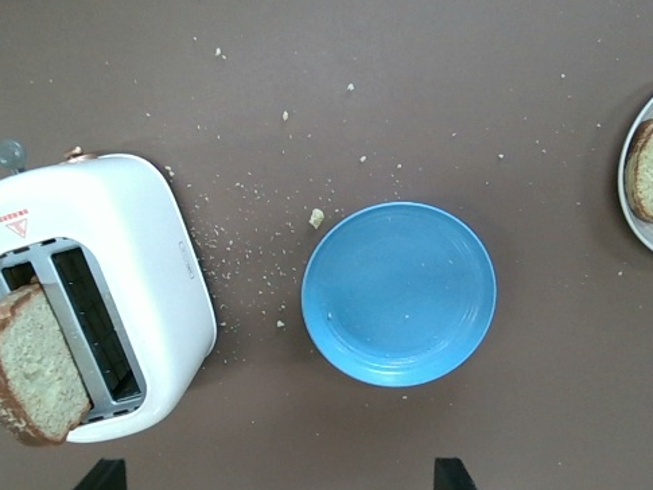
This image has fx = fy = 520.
Question: Swinging the camera to the left, is the toaster lost from view earlier or later than the middle of the current shot?
Answer: later

Question: To centre the toaster in the photo, should the camera be panned right or left?
Answer: left

